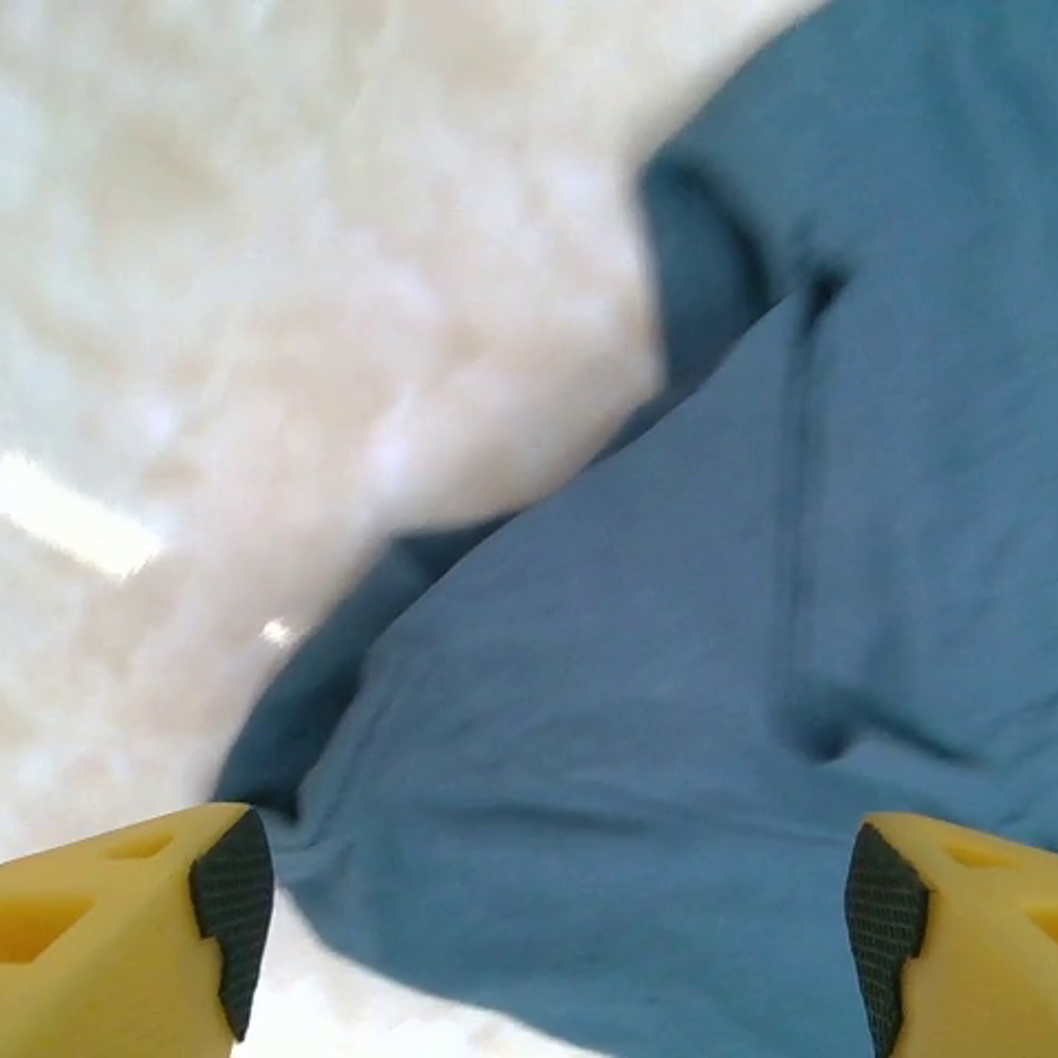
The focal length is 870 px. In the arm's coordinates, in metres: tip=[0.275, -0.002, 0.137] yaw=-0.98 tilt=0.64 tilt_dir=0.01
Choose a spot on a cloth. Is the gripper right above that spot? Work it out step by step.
Cloth: at (926, 545)
Going straight down, the gripper lands at: (357, 710)
Gap right in the image: about 0.176 m
Gap up in the image: about 0.046 m
Image right, in the arm's axes = (cos(yaw), sin(yaw)) = (cos(-0.98), sin(-0.98)) = (0.557, -0.830)
Image up, in the arm's axes = (-sin(yaw), cos(yaw)) = (0.830, 0.557)
Move = gap right * image right + gap up * image up = 0.176 * (0.557, -0.830) + 0.046 * (0.830, 0.557) = (0.136, -0.120) m
Target = tip + move = (0.275, -0.002) + (0.136, -0.120) = (0.411, -0.122) m
Length of the move = sqrt(0.136^2 + (-0.120)^2) = 0.181 m
Lined up (within 0.02 m)? 0.181 >= 0.02, so no
